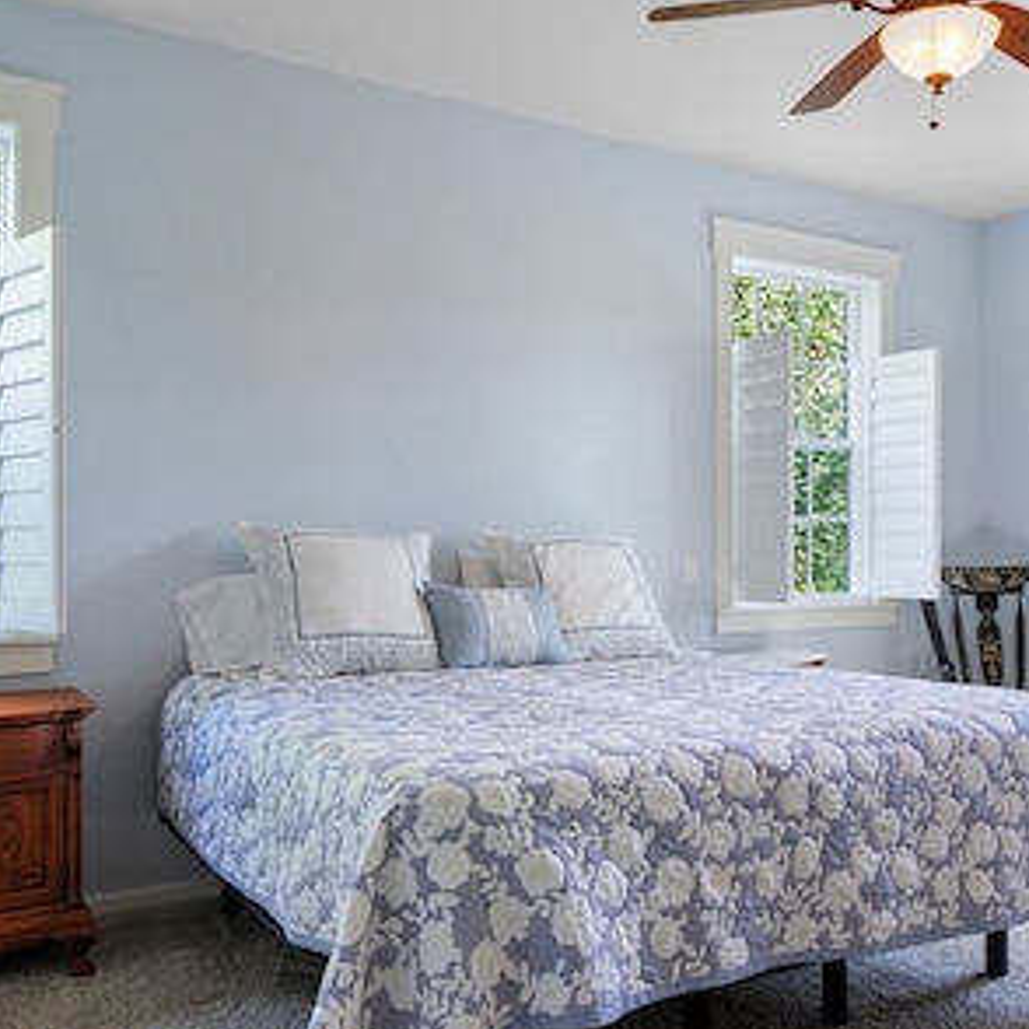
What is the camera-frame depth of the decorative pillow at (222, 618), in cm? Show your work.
Edges: (222, 574), (222, 675)
True span across the view ≈ 31.3 cm
Apparent span = 675 - 574 = 101 px
Focal length ≈ 1170 px
Distance = focal length × true span / apparent span = 1170 × 31.3 / 101 = 362.6 cm
